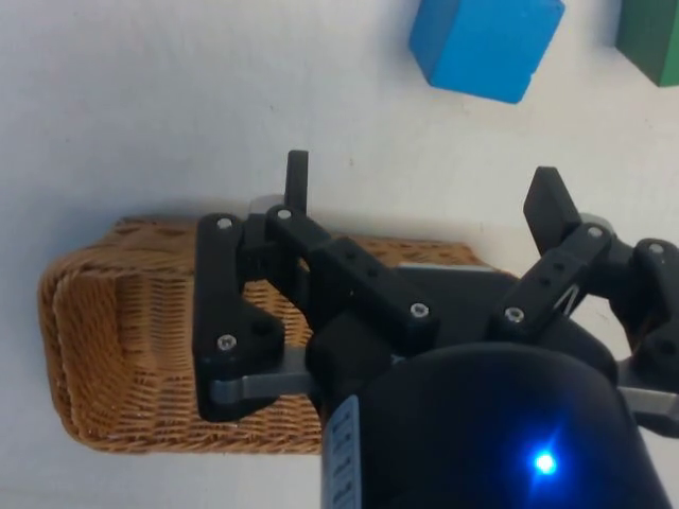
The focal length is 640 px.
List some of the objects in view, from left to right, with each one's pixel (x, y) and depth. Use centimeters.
brown wicker basket: [115, 312]; 42.3 cm
blue block: [489, 49]; 28.9 cm

